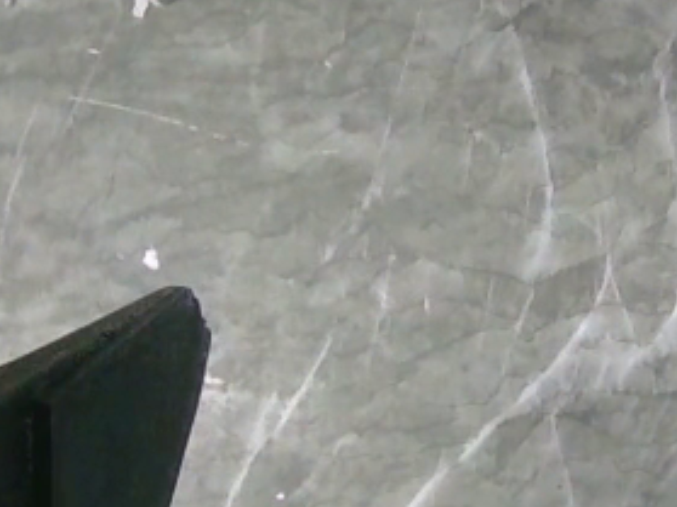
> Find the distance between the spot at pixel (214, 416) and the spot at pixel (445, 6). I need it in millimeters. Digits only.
127
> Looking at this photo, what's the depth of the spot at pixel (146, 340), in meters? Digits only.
0.132
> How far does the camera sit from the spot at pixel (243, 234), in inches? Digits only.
10.2
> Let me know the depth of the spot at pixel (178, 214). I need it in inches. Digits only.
10.3
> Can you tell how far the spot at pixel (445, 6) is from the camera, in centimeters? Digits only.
23.5
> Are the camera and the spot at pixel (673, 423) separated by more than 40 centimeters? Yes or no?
no
